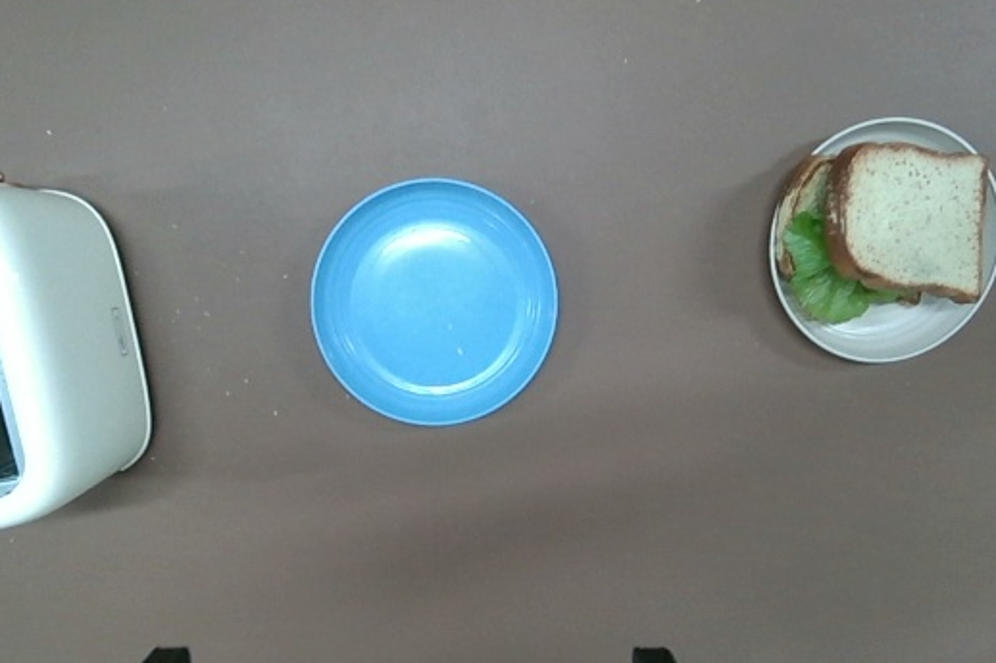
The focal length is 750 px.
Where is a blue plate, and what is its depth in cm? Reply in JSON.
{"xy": [431, 287], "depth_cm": 61.6}
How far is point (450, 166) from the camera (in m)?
0.61
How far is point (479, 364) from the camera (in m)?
0.63
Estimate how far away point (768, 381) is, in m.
0.65
